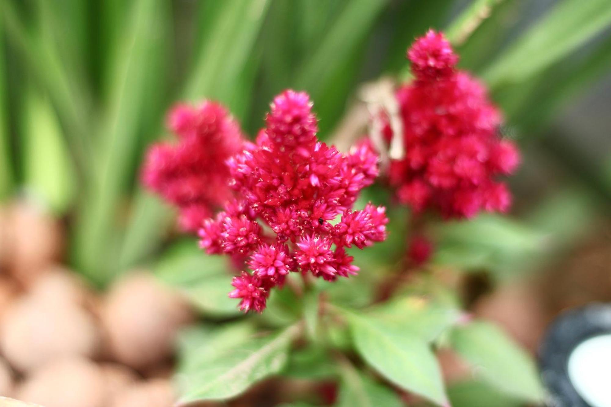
Hey, how wide's the red flower spike at (294, 203)? Report lengths in inches. No need to be exact. Approximately 3 inches
Let's figure out how wide the blurred brown stone at (143, 320) is. Report lengths in inches. No need to be exact. Approximately 2 inches
